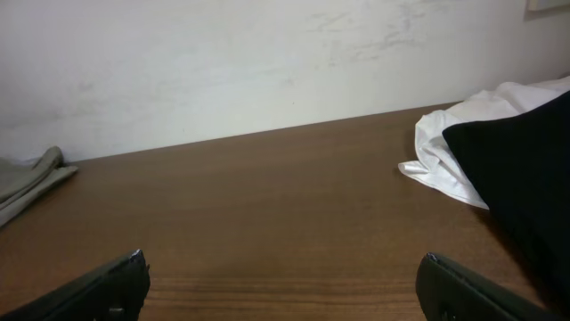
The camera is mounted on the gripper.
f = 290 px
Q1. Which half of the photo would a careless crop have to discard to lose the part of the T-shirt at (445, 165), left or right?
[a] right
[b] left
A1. a

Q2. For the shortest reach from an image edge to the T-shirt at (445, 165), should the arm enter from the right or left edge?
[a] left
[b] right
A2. b

